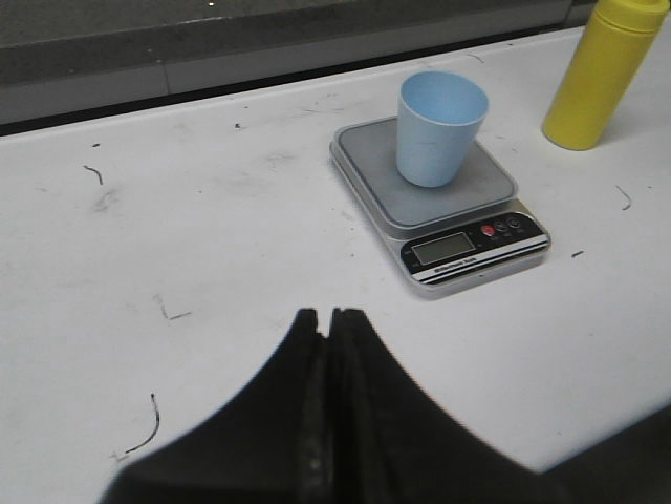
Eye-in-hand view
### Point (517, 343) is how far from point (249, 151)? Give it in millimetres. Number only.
326

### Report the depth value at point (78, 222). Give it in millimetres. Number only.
471

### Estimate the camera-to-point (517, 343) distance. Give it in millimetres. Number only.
418

